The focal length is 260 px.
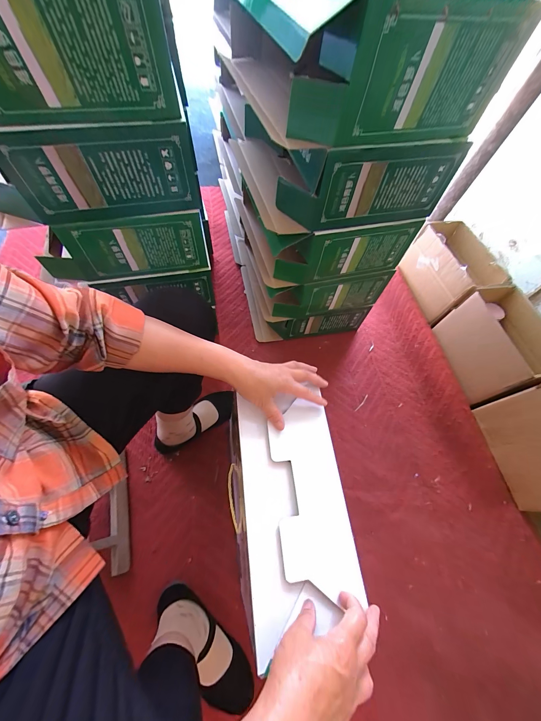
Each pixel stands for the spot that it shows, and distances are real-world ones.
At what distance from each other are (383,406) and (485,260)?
57.8cm

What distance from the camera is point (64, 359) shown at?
32.9cm

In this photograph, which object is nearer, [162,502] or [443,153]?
[443,153]

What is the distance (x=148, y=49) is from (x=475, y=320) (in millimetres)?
927

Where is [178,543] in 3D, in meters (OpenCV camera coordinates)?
(-0.210, 0.416, 0.600)

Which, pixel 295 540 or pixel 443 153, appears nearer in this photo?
pixel 295 540

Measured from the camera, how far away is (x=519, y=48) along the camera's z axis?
35.9 cm

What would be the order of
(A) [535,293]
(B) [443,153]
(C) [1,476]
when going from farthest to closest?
(A) [535,293]
(B) [443,153]
(C) [1,476]

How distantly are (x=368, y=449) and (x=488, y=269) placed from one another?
694 mm

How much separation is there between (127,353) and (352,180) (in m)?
0.453

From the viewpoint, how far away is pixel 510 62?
0.372 m

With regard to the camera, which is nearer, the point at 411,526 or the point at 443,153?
the point at 443,153

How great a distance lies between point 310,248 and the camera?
1.818 ft

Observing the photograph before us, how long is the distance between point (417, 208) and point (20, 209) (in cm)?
73.0

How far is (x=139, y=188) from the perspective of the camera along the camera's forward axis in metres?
0.447

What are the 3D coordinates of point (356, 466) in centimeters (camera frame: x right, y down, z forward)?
(23.5, 29.2, 72.6)

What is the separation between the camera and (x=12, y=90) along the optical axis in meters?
0.321

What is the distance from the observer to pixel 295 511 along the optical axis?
0.360 metres

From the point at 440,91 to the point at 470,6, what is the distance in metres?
0.075

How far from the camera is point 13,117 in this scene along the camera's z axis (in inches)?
13.45

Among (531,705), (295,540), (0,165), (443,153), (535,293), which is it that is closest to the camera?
(295,540)

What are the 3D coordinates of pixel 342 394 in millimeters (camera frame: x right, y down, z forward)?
(226, 106, 828)

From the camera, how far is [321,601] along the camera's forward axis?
32.5cm
